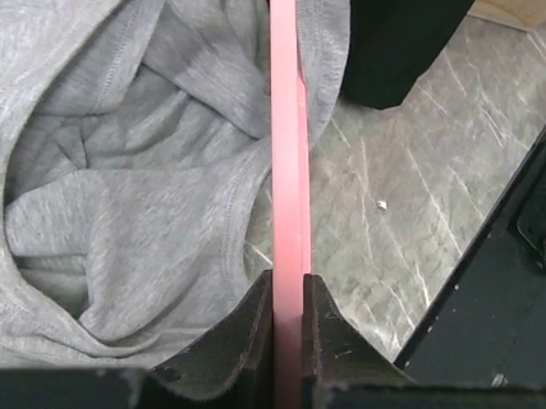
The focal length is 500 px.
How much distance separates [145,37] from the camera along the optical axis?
26.5 centimetres

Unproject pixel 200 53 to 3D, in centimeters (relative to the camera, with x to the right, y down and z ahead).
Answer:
(-4.2, -8.8, 29.9)

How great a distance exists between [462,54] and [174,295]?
1.107 feet

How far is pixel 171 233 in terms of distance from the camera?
0.286m

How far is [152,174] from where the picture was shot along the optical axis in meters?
0.284

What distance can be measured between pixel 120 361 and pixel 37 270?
61 mm

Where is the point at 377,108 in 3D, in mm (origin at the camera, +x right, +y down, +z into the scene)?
(79, -72, 372)

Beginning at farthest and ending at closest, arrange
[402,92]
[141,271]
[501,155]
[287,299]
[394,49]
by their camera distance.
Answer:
[501,155] → [402,92] → [394,49] → [141,271] → [287,299]

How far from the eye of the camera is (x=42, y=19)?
269 mm

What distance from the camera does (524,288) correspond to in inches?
14.83

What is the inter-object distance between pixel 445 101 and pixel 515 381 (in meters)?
0.231

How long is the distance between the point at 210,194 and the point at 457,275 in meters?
0.197

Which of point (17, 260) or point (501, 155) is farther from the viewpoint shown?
point (501, 155)

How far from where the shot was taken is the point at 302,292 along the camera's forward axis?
0.390 ft

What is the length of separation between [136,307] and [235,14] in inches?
7.92

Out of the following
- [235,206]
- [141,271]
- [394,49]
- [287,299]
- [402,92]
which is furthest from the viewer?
[402,92]

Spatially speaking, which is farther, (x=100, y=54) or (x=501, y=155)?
(x=501, y=155)

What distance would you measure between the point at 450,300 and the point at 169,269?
0.660 feet

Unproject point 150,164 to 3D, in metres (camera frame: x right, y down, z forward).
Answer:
(-0.074, -0.024, 0.313)

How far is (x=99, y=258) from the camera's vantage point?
0.247 metres

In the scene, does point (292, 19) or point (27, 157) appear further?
point (27, 157)

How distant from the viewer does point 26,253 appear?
0.815 feet

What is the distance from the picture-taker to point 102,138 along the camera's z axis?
28.8cm
